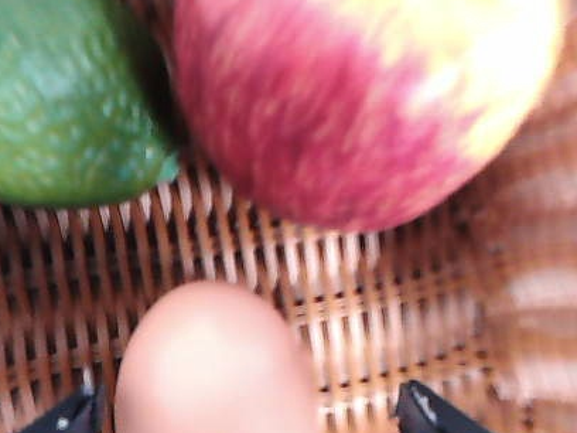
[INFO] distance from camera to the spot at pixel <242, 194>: 13 cm
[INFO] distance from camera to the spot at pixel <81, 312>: 16 cm
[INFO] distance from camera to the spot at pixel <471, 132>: 11 cm
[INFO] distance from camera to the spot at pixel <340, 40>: 10 cm
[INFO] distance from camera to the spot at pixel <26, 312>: 16 cm
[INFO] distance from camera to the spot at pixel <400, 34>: 10 cm
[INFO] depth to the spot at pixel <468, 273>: 17 cm
